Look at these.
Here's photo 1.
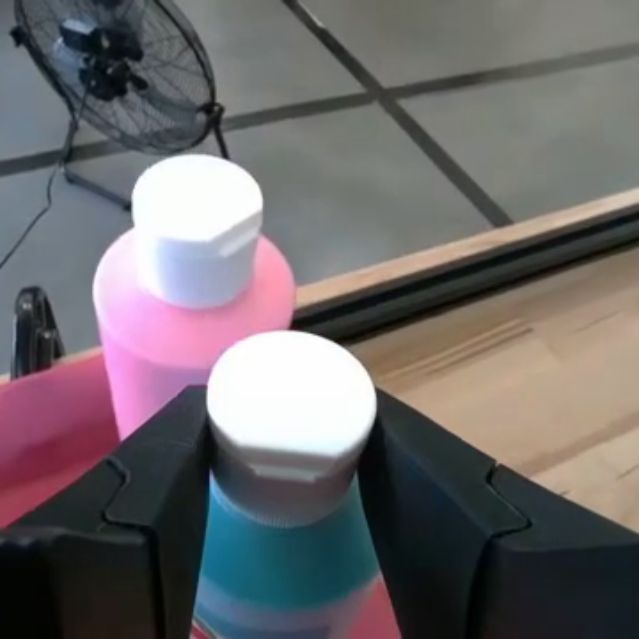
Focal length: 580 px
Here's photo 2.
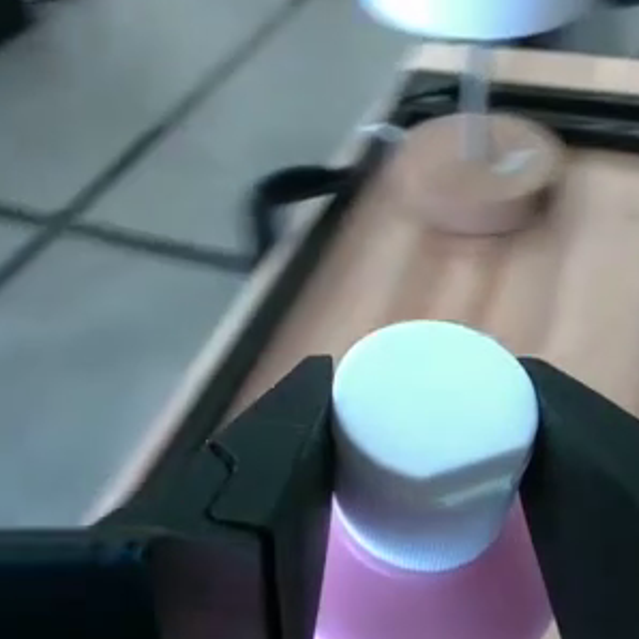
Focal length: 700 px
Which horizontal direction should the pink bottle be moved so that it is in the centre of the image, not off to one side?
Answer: left
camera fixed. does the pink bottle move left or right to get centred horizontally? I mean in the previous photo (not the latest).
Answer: right
